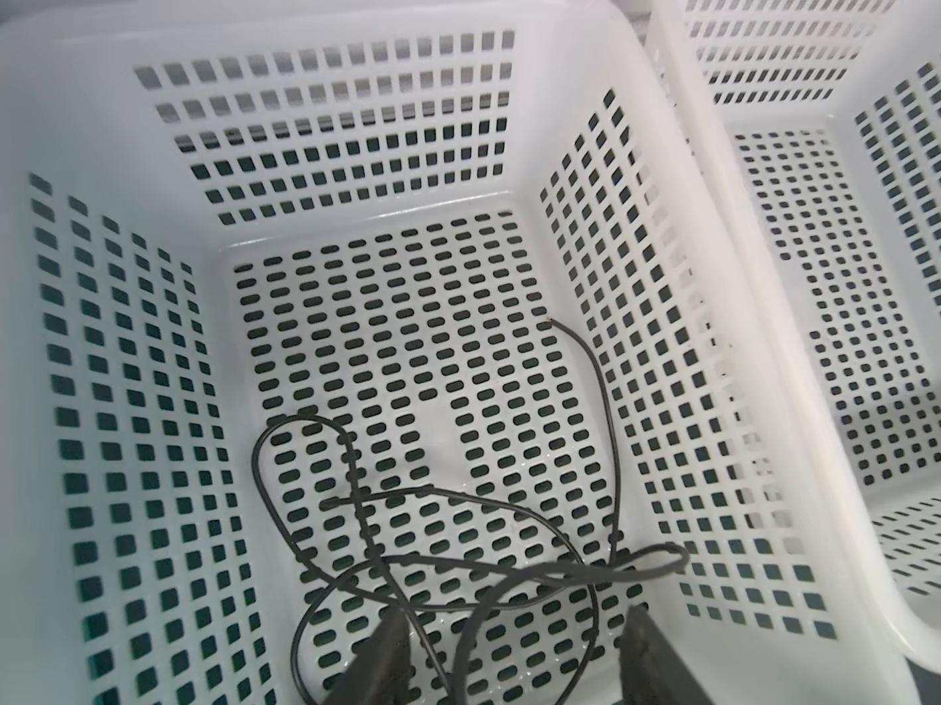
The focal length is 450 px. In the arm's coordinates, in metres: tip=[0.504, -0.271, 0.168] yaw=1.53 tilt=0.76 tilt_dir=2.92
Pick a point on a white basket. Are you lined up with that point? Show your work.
White basket: pixel (940, 228)
Going straight down, the gripper lands at: (460, 572)
Gap right in the image ~ 0.329 m
Gap up in the image ~ 0.208 m
Image right, in the arm's axes = (cos(yaw), sin(yaw)) = (cos(1.53), sin(1.53)) = (0.041, 0.999)
Image up, in the arm's axes = (-sin(yaw), cos(yaw)) = (-0.999, 0.041)
Move = gap right * image right + gap up * image up = 0.329 * (0.041, 0.999) + 0.208 * (-0.999, 0.041) = (-0.194, 0.337) m
Target = tip + move = (0.504, -0.271) + (-0.194, 0.337) = (0.310, 0.066) m
Distance to move = sqrt((-0.194)**2 + 0.337**2) = 0.389 m
Lined up (within 0.02 m)? 0.389 >= 0.02, so no
